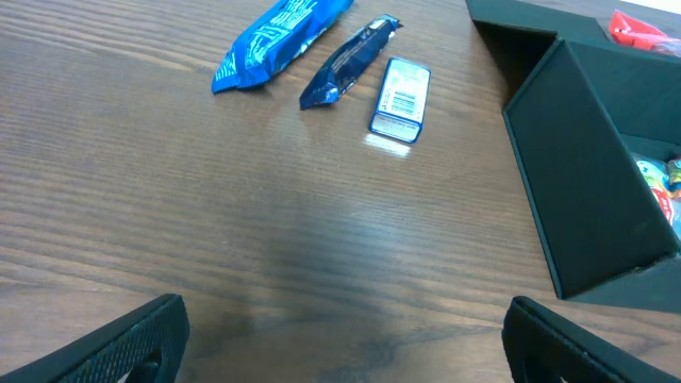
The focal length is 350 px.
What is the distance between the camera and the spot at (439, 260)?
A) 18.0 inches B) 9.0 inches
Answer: B) 9.0 inches
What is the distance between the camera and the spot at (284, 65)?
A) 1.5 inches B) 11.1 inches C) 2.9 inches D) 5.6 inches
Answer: B) 11.1 inches
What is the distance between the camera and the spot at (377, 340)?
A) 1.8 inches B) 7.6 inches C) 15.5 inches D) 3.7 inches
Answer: B) 7.6 inches
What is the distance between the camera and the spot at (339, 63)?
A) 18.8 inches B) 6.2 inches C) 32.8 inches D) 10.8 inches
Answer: D) 10.8 inches
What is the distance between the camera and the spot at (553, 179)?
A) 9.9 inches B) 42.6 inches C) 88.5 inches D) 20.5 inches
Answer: A) 9.9 inches
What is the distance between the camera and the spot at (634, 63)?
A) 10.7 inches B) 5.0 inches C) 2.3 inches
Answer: A) 10.7 inches
